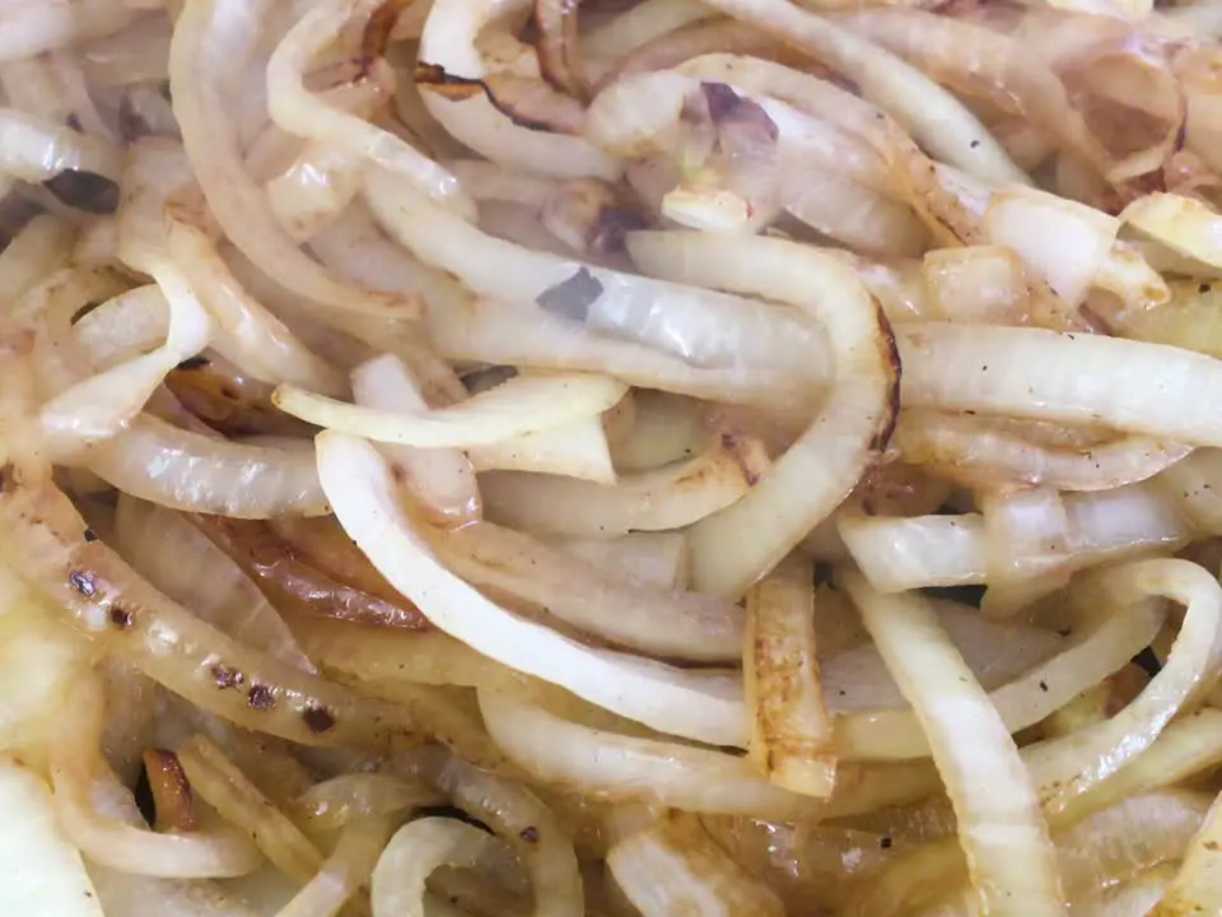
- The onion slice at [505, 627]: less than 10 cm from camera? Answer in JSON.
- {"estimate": false}
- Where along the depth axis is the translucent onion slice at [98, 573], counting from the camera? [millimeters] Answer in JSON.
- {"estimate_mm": 243}
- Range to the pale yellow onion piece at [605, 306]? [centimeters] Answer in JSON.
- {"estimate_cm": 25.8}
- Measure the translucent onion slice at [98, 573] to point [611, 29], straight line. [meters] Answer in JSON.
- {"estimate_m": 0.109}
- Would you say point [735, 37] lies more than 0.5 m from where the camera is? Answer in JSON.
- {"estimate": false}
